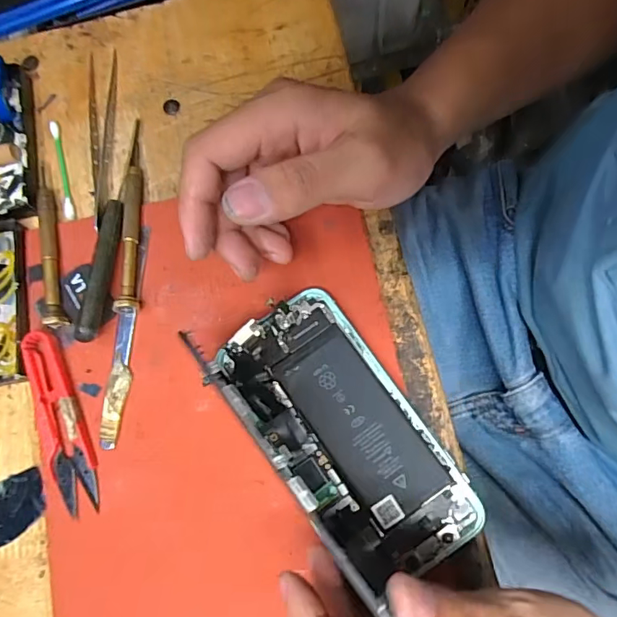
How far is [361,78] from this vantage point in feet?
1.691

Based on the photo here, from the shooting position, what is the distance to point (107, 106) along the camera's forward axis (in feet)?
1.040

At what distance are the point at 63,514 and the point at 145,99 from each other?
25.3 cm

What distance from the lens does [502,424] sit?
407 mm

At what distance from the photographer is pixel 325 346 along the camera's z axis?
26.3 centimetres

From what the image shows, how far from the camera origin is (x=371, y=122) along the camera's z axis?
21.2 centimetres

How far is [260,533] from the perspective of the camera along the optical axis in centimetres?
25.1

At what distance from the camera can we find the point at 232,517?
0.254 m

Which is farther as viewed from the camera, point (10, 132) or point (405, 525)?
point (10, 132)

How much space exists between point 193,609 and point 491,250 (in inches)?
13.71

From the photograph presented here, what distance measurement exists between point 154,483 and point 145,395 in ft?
0.155

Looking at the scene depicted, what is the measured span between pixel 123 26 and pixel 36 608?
356 mm

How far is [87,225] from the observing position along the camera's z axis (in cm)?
29.7

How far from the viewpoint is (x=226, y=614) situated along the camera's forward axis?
0.790 ft

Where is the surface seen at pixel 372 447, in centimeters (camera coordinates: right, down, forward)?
(3.3, 7.1, 24.8)

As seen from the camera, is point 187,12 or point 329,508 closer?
point 329,508

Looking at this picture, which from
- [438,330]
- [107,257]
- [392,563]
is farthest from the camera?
[438,330]

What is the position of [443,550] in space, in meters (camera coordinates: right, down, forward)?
(0.066, 0.118, 0.234)

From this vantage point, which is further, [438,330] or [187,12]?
[438,330]

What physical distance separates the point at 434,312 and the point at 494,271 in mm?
63

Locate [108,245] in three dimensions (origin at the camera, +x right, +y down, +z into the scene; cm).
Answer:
(-11.5, -3.6, 28.0)

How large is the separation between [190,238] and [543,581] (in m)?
0.400

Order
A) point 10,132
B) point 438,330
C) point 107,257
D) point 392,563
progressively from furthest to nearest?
point 438,330
point 10,132
point 107,257
point 392,563
